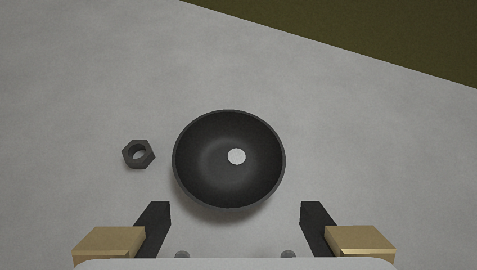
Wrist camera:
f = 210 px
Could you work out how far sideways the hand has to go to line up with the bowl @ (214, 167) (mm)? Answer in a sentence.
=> Laterally, the bowl @ (214, 167) lies away from the gripper tips by 22 millimeters left.
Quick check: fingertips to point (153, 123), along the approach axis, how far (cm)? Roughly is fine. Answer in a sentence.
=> The approach-axis offset between the TCP and point (153, 123) is 13 centimeters.
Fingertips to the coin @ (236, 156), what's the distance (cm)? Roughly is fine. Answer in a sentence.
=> The separation between the fingertips and the coin @ (236, 156) measures 10 centimeters.
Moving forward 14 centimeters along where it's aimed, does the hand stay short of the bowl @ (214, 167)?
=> No
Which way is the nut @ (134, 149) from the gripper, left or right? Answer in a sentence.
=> With the gripper as reference, the nut @ (134, 149) sits to the left.
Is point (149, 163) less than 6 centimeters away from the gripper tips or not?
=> No
